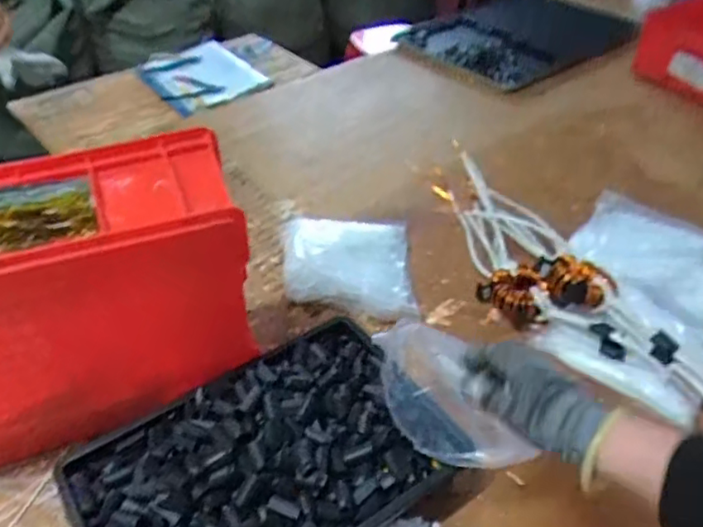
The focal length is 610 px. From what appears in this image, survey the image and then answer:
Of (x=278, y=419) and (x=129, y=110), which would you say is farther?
(x=129, y=110)

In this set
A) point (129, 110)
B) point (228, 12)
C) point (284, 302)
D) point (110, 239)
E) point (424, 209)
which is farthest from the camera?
point (228, 12)

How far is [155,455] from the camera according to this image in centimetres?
60.7

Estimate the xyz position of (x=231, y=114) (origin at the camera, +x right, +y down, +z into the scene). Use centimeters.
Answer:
(-24.4, -30.2, 123.4)

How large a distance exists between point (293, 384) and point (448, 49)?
1.16 m

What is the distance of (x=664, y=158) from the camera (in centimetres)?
134.4

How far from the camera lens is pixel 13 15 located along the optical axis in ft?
7.27

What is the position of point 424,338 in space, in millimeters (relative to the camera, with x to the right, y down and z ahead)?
(80, 82, 666)

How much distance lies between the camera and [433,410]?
2.184 ft

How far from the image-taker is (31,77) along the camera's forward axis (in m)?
1.26

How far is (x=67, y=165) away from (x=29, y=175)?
3.5 centimetres

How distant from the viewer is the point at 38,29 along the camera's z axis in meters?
2.24

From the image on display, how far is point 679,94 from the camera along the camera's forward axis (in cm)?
158.5

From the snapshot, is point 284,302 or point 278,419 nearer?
point 278,419

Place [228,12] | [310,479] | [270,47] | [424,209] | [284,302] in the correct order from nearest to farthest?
1. [310,479]
2. [284,302]
3. [424,209]
4. [270,47]
5. [228,12]

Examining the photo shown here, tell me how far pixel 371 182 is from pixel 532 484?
1.920ft

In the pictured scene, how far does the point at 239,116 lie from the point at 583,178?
2.271ft

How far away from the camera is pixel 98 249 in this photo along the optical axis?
528mm

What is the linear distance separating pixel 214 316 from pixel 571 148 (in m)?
0.87

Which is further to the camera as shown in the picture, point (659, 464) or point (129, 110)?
point (129, 110)

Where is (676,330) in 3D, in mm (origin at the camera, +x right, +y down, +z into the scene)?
(416, 86, 780)

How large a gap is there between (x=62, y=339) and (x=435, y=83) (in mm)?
1066

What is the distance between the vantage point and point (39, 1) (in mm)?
2127
